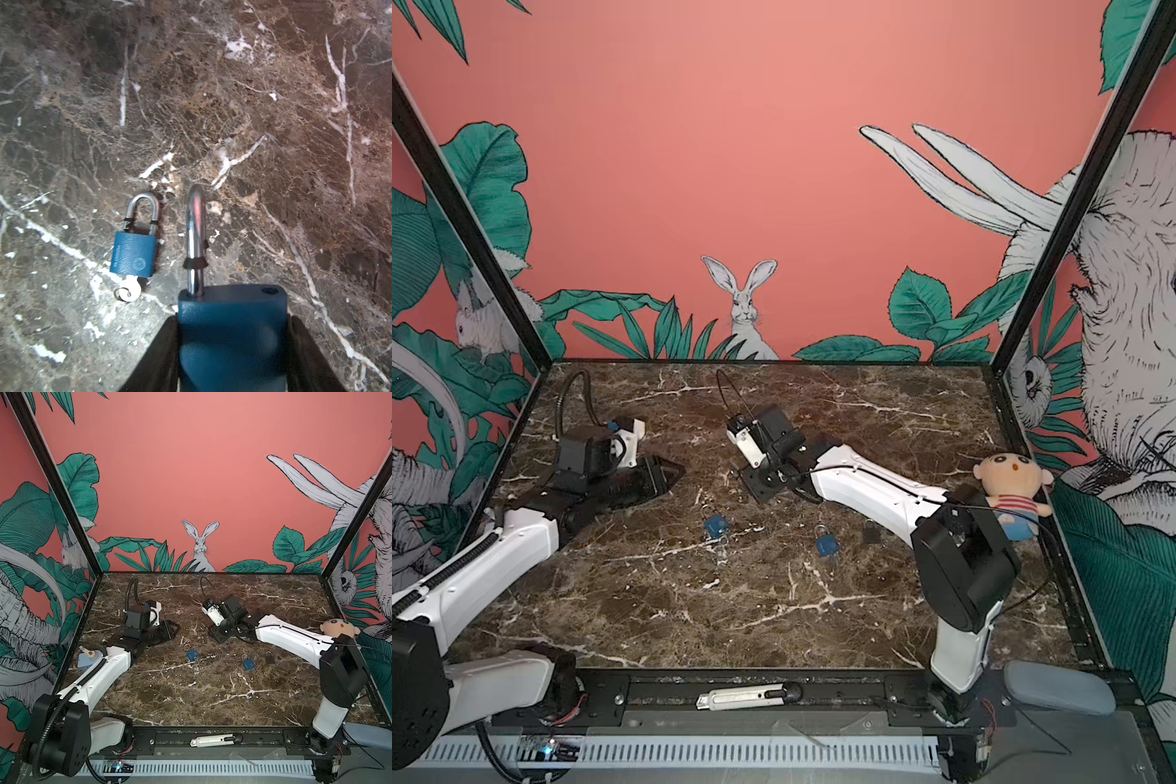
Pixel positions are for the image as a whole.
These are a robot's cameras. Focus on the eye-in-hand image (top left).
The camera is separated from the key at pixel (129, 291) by 21.0 centimeters.
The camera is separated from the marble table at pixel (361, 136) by 19.6 centimeters.
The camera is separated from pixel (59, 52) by 26.8 centimeters.
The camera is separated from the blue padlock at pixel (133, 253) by 20.4 centimeters.
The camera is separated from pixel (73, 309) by 22.1 centimeters.
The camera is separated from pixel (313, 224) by 19.2 centimeters.
